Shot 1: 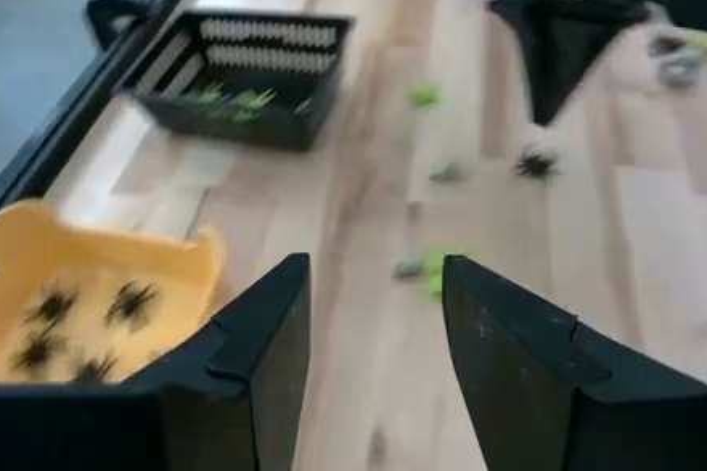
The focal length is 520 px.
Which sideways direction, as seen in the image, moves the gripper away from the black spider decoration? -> right
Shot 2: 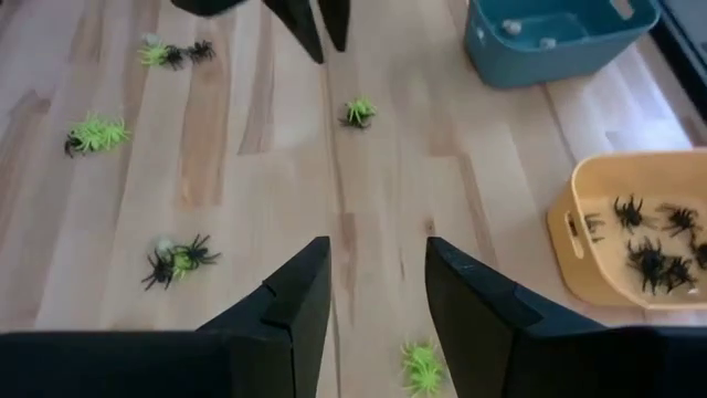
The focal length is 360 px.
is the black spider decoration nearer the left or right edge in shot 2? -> right
